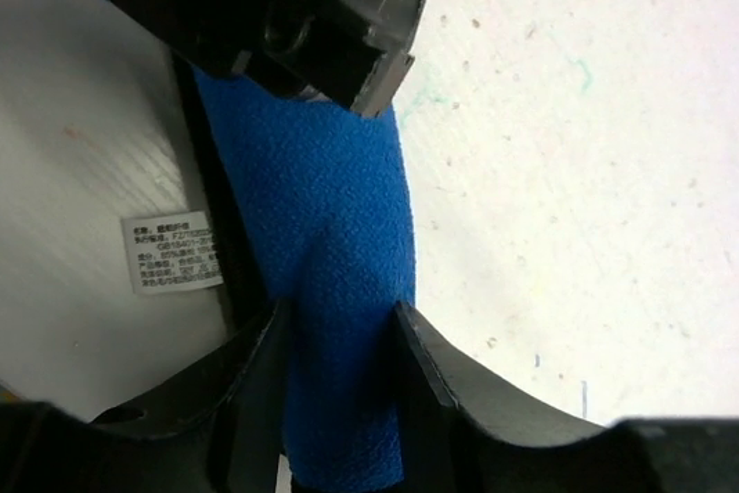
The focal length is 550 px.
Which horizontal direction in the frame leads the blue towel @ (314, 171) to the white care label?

left

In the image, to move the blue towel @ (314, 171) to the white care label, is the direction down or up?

down

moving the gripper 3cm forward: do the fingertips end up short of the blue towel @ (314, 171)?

no

